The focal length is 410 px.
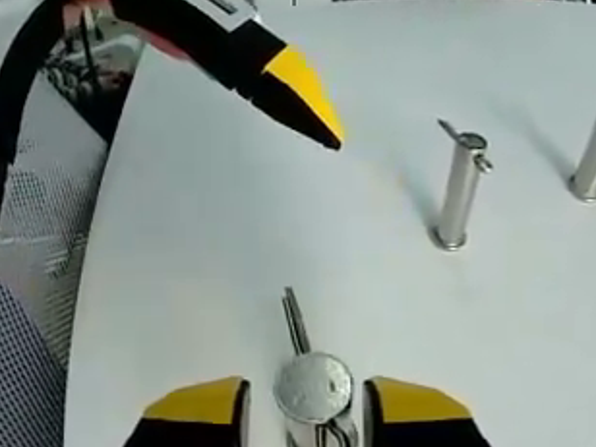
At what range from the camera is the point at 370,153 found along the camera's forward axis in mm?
263

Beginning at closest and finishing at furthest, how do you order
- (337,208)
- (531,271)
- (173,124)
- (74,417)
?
(74,417) < (531,271) < (337,208) < (173,124)

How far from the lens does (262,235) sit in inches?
8.68

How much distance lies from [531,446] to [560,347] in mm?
50

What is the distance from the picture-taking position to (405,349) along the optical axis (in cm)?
16.7

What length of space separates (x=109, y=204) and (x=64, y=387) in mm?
121

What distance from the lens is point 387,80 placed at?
1.098ft

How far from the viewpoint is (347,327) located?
0.177m

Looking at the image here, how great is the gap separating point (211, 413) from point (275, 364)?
76 mm

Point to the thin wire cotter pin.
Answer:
[293,314]

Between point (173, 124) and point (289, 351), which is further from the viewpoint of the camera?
point (173, 124)

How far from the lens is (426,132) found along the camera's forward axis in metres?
0.275

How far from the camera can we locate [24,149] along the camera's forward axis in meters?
0.231

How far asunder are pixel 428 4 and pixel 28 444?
62.6cm

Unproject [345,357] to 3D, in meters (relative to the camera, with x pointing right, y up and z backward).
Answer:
(0.020, -0.057, -0.167)

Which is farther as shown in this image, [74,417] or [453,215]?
[453,215]

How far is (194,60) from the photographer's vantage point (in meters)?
0.178

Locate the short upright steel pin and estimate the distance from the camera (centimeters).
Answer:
[316, 387], 9.5 centimeters

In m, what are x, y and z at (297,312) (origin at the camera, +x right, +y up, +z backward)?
(0.000, -0.041, -0.185)

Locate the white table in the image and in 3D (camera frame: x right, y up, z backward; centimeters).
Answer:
(569,368), at (12.2, -6.6, -14.7)
